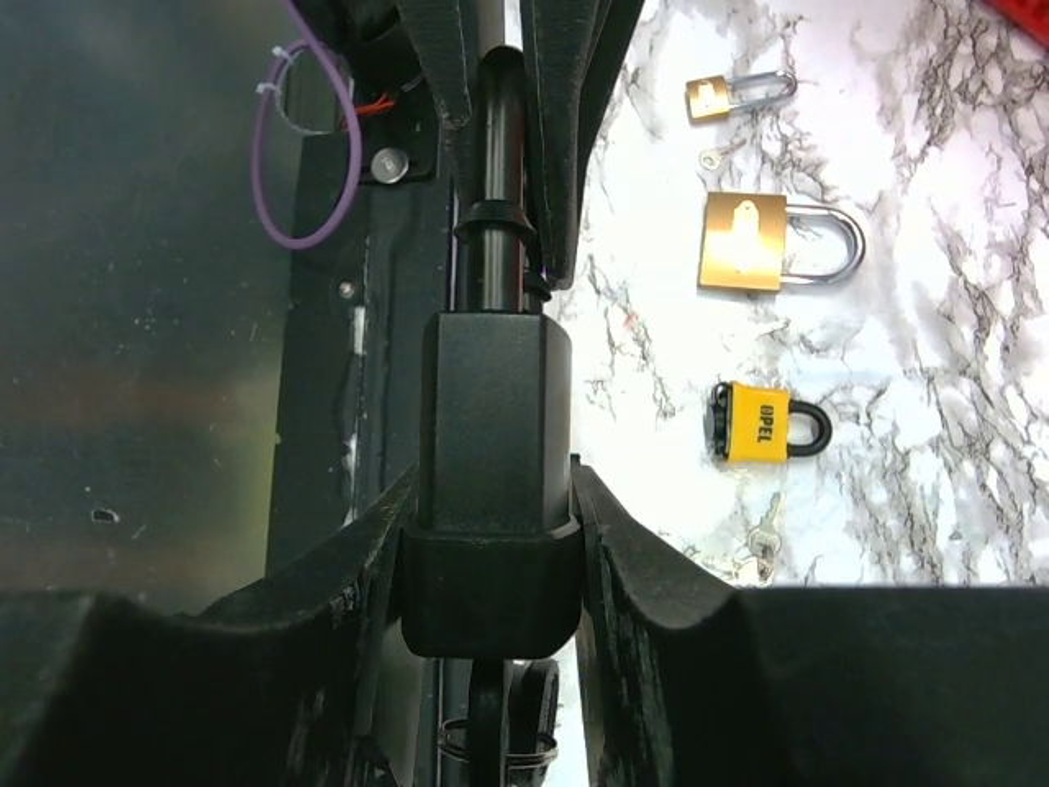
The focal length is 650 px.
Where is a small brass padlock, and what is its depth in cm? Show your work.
Position in the image: (708, 94)
Edges: (688, 102), (795, 84)
Span in pixels = √((795 − 688)² + (102 − 84)²) = 109 px
True span ≈ 7.5 cm
Depth = focal length × true span ÷ span in pixels = 650 × 7.5 ÷ 109 = 44.7 cm
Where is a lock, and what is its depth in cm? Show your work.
Position in the image: (748, 418)
Edges: (768, 389), (768, 461)
Span in pixels = 461 − 389 = 72 px
True span ≈ 4.2 cm
Depth = focal length × true span ÷ span in pixels = 650 × 4.2 ÷ 72 = 37.9 cm
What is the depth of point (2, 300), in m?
0.54
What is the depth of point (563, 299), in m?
0.44
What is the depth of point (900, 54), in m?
0.44
